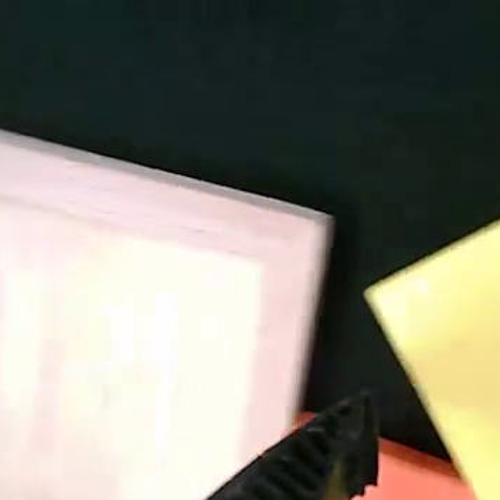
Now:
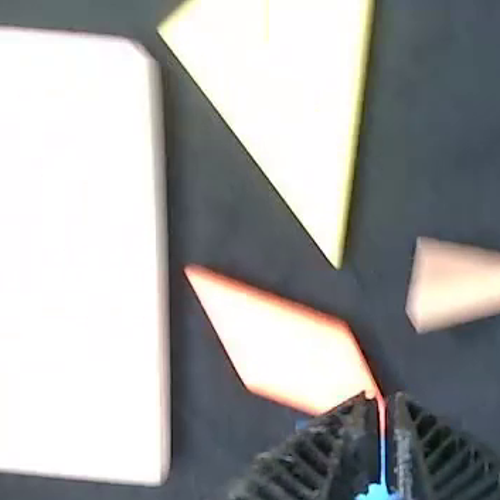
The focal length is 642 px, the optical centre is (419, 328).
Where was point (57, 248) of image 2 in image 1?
[124, 379]
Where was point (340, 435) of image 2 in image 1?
on the gripper
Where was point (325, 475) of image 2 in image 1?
on the gripper
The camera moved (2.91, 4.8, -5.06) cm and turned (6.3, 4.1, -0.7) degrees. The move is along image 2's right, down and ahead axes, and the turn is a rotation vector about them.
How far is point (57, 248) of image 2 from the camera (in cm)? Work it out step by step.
Match in image 1: (124, 379)
Lens distortion: small
Corrected for the turn = (124, 379) rotated by (-6.3, -4.1, 0.7) degrees = (60, 450)
Shift in y = 450 - 248 = 202 px
Pixels from centre = 450 - 328 = 122 px
Depth = (focal length * move down - pixels from centre * move ahead) / shift = (642 * 4.8 - 122 * (-5.06)) / 202 = (3081.6 - (-617.32)) / 202 = 3698.92 / 202 = 18.3 cm
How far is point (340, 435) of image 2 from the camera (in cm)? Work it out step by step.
Match in image 1: it moves with the camera, so can't triangulate
Estimated depth ~ 11.6 cm
